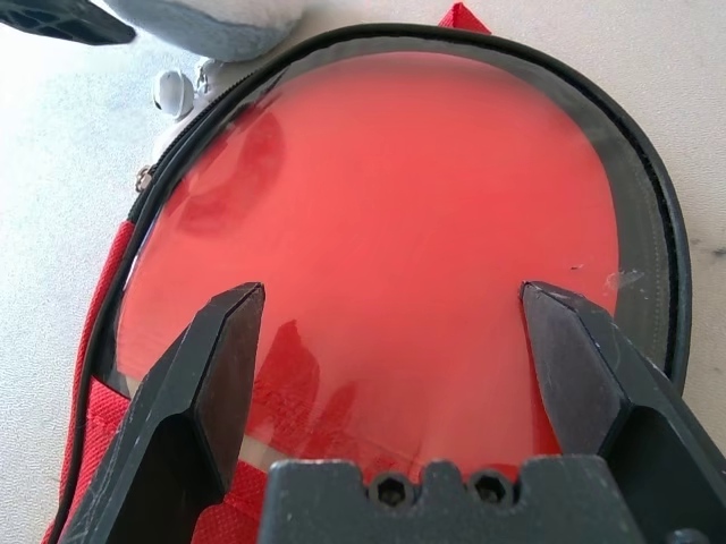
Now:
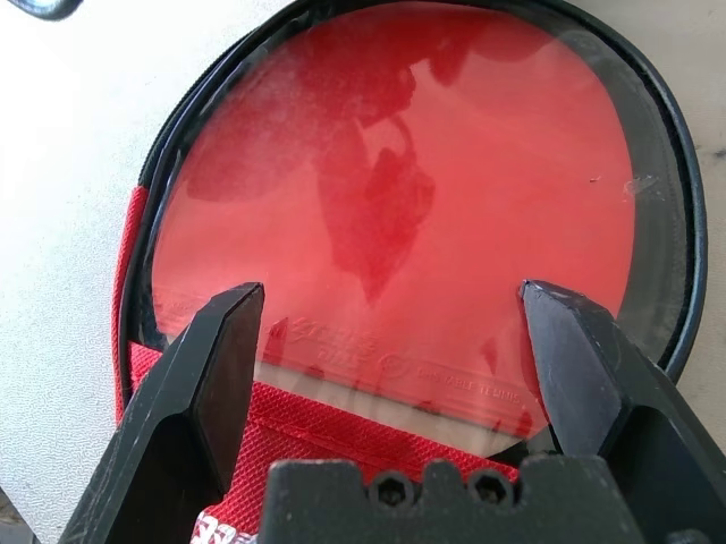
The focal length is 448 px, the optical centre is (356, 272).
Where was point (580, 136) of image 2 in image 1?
[574, 216]
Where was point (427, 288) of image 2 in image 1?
[395, 357]
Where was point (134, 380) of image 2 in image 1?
[89, 418]
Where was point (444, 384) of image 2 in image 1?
[398, 462]
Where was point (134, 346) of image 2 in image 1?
[95, 382]
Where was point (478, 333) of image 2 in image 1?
[440, 413]
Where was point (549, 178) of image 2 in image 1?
[537, 257]
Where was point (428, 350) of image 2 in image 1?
[387, 424]
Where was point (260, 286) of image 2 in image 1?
on the gripper
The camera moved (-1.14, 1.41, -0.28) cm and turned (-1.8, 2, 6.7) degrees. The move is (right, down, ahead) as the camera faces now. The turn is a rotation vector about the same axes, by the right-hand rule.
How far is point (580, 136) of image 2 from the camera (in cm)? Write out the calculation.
In image 1: (574, 216)
Lens distortion: small
Corrected for the turn = (574, 216) rotated by (1.8, -2, -6.7) degrees = (547, 179)
Parallax in y = 179 - 136 = 43 px
Pixels from centre = 179 - 272 = -93 px
Depth = (focal length * move down - pixels from centre * move ahead) / parallax = (448 * 1.41 - (-93) * (-0.28)) / 43 = (631.68 - 26.04) / 43 = 605.64 / 43 = 14.1 cm
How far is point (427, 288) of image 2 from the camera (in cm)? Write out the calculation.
In image 1: (395, 357)
Lens distortion: small
Corrected for the turn = (395, 357) rotated by (1.8, -2, -6.7) degrees = (388, 338)
Parallax in y = 338 - 288 = 50 px
Pixels from centre = 338 - 272 = 66 px
Depth = (focal length * move down - pixels from centre * move ahead) / parallax = (448 * 1.41 - 66 * (-0.28)) / 50 = (631.68 - (-18.48)) / 50 = 650.16 / 50 = 13.0 cm
